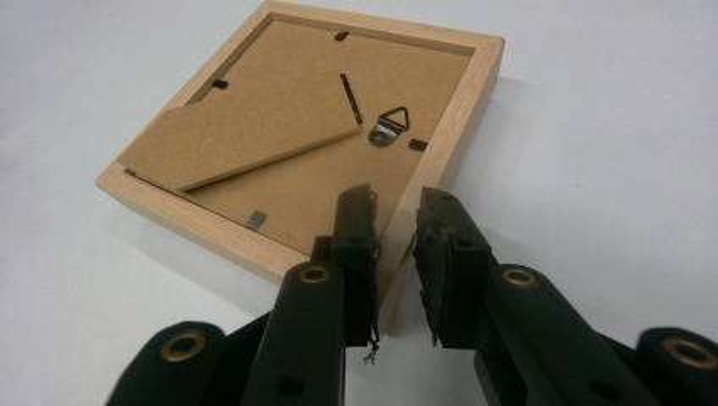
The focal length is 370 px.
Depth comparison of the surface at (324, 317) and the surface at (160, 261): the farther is the surface at (160, 261).
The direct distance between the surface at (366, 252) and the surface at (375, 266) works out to 8 mm.
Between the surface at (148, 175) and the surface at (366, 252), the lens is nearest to the surface at (366, 252).
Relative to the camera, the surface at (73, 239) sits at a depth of 165 mm.
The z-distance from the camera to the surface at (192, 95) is 154 mm.
